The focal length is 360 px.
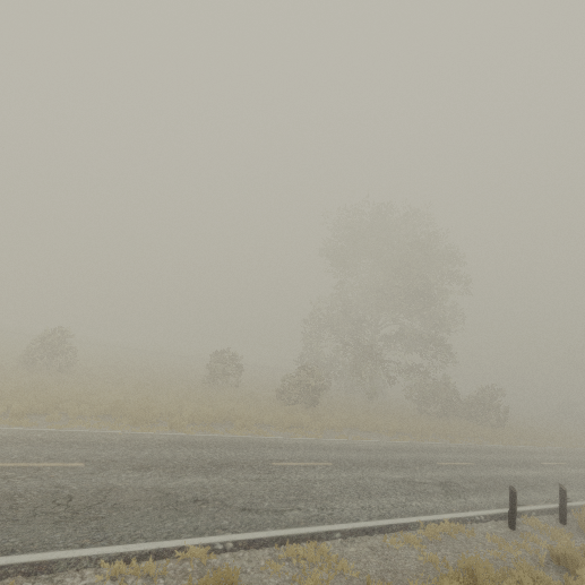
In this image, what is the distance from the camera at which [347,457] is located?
1365 centimetres

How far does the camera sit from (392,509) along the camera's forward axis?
9.67 metres

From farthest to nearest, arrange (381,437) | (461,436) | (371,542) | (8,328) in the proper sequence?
(8,328), (461,436), (381,437), (371,542)

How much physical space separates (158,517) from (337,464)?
6.74 meters

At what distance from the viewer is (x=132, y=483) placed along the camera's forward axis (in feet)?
28.5

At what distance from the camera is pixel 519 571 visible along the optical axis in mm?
7024

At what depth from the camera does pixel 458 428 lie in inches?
1055

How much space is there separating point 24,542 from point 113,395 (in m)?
12.7

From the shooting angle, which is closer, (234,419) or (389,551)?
(389,551)

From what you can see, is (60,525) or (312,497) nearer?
(60,525)

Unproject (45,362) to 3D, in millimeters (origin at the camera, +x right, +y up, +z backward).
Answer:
(-16448, -4645, -25165)

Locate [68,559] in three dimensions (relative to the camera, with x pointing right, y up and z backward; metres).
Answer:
(-3.45, -4.12, -5.97)

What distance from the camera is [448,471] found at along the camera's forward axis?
13923 mm

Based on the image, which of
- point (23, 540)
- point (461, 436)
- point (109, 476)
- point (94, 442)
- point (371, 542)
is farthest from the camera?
point (461, 436)

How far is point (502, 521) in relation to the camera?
10.5 meters

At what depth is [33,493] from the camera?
7571 millimetres

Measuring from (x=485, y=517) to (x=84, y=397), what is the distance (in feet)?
52.3

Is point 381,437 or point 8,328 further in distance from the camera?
point 8,328

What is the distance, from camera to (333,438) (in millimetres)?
17780

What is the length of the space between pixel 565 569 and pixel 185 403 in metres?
15.8

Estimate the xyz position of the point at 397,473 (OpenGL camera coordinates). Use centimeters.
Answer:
(364, -617, -1263)

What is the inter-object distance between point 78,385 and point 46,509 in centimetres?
1482
